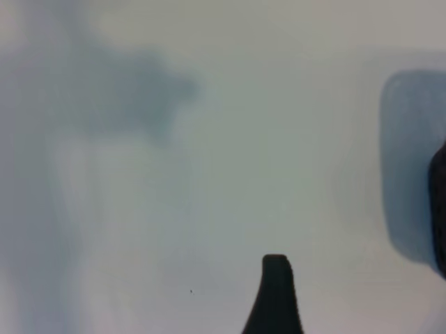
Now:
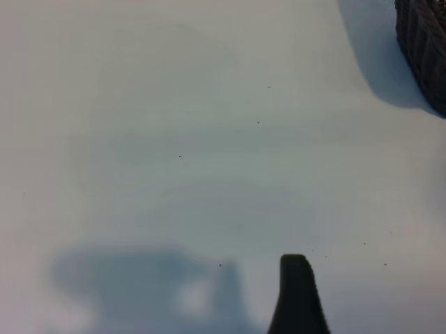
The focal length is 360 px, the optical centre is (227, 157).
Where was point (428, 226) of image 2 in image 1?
out of view
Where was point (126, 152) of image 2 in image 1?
[131, 306]
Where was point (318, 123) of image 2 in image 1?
[312, 293]
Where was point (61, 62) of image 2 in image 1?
[63, 179]
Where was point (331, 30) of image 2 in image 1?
[348, 177]
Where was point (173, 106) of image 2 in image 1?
[181, 255]
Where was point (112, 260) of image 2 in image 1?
out of view
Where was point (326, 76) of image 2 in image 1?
[331, 237]
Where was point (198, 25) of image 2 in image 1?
[216, 146]
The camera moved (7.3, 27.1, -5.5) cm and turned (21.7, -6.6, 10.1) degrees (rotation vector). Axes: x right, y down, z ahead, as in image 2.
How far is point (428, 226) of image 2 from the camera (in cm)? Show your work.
Match in image 1: out of view, so can't triangulate
Depth by eye ≈ 28.5 cm
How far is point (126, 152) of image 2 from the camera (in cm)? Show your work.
Match in image 1: (131, 306)
Lens distortion: small
Without the rotation = (131, 306) rotated by (-21.7, 6.6, -10.1) degrees = (202, 516)
Disparity in y = 516 − 152 = 364 px
Pixels from centre = 516 − 157 = 359 px
Depth = (focal length × move down − pixels from centre × move ahead) ÷ disparity = (360 × 27.1 − 359 × (-5.5)) ÷ 364 = (9756 − (-1974.5)) ÷ 364 = 11730.5 ÷ 364 = 32.2 cm
